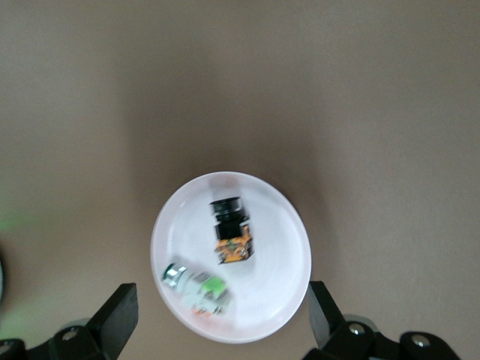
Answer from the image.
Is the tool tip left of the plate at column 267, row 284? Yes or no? yes
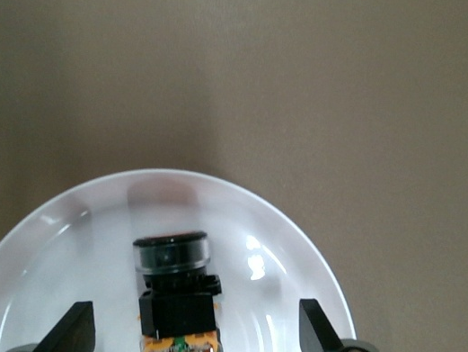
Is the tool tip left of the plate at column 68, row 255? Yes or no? no
